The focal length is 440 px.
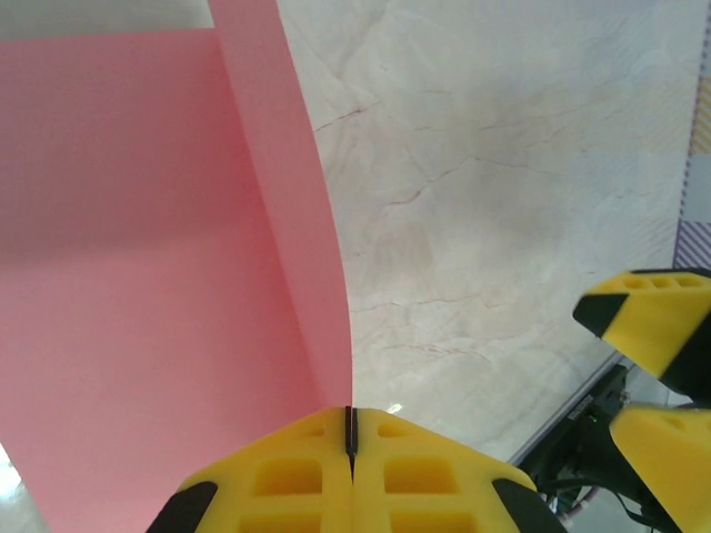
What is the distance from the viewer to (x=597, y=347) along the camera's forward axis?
0.428 m

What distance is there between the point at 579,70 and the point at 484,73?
0.112m

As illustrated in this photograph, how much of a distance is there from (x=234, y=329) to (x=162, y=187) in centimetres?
6.0

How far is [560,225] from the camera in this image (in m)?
0.326

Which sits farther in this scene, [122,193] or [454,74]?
[454,74]

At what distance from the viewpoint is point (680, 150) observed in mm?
470

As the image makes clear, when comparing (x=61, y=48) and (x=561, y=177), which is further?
(x=561, y=177)

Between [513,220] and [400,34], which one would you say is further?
[513,220]

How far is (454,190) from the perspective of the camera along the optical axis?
0.783ft

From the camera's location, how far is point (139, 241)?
142 millimetres

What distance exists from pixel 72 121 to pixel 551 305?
0.332 metres

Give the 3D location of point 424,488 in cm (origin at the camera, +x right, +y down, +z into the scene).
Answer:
(1.2, 3.6, 7.1)

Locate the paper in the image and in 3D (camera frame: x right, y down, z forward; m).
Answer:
[146,279], at (-0.068, 0.004, 0.146)

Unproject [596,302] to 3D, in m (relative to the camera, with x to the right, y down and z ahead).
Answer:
(0.124, 0.017, 0.218)

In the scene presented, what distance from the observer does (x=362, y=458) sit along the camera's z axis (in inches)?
2.68

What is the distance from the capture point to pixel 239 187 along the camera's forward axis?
0.160 metres

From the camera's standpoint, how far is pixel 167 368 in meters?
0.156

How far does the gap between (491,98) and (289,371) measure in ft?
0.601
